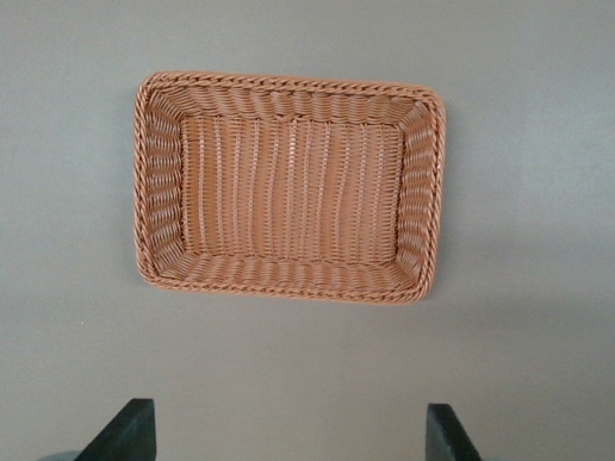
- Approach-axis distance from fingertips to the brown basket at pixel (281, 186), please.
A: 702 millimeters B: 423 millimeters
- B
- how far sideways is the brown basket from the tool tip
A: 39 millimeters to the left B: 39 millimeters to the right
- A
